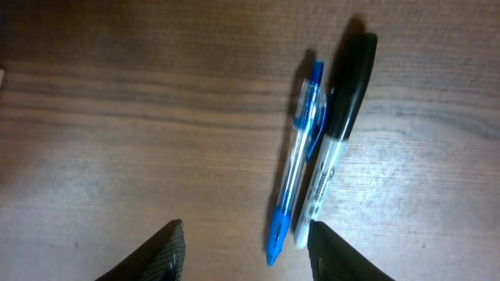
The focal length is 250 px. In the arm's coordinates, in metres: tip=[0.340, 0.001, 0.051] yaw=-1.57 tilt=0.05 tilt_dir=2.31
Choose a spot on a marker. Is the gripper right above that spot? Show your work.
Marker: pixel (351, 83)
Going straight down, the gripper lands at: (251, 152)
Offset right in the image ≈ 0.046 m
Offset up in the image ≈ 0.045 m
Image right, in the arm's axes = (cos(yaw), sin(yaw)) = (cos(-1.57), sin(-1.57)) = (0.001, -1.000)
Image up, in the arm's axes = (-sin(yaw), cos(yaw)) = (1.000, 0.001)
Move = offset right * image right + offset up * image up = 0.046 * (0.001, -1.000) + 0.045 * (1.000, 0.001) = (0.045, -0.046) m
Target = tip + move = (0.340, 0.001) + (0.045, -0.046) = (0.385, -0.045) m
Distance to move = sqrt(0.045^2 + (-0.046)^2) = 0.064 m
Lined up (within 0.02 m)? 0.064 >= 0.02, so no
